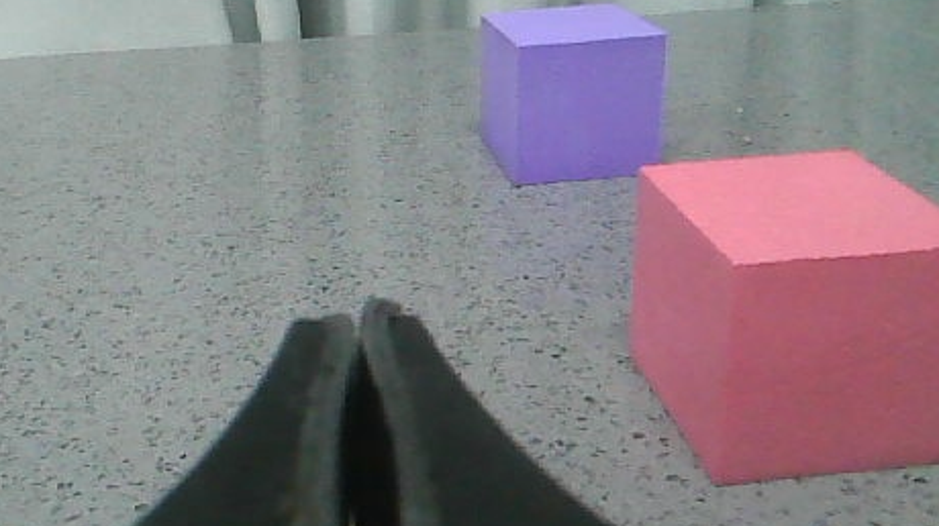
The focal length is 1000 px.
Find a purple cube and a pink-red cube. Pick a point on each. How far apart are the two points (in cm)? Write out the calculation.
Purple cube: pixel (576, 92), depth ≈ 39.9 cm
Pink-red cube: pixel (805, 310), depth ≈ 22.3 cm
Offset in the image plane ≈ 6.0 cm
Depth offset = 39.9 - 22.3 = 17.6 cm
Total distance = sqrt(offset in the image plane^2 + depth offset^2) = sqrt(6.0^2 + 17.6^2) = 18.6 cm
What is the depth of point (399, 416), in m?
0.09
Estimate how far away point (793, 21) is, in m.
0.64
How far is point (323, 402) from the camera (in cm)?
9.5
